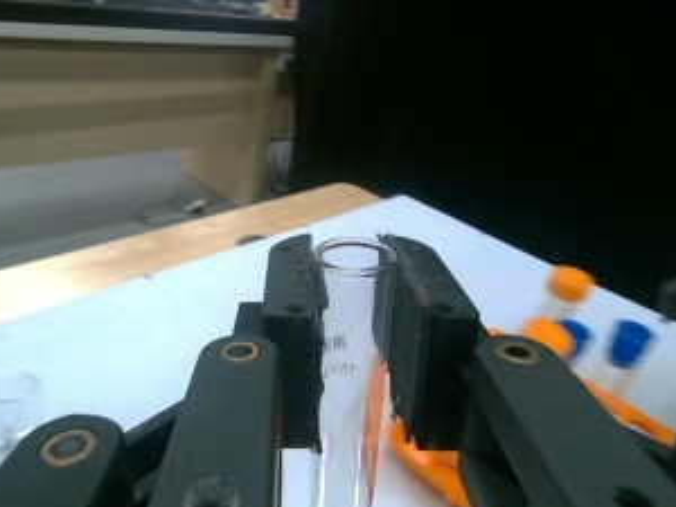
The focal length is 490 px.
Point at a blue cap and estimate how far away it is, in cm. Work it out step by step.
Pixel: (629, 339)
Edge pixels: (613, 364), (638, 324)
Size in the image = √((638 − 613)² + (364 − 324)²) = 47 px
Real size ≈ 2.2 cm
Distance from the camera = focal length × real size ÷ size in the image = 490 × 2.2 ÷ 47 = 22.9 cm
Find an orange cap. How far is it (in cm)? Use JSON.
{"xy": [571, 282], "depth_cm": 26.0}
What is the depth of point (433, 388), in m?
0.082
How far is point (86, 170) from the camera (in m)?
2.233
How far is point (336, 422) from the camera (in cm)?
9.8
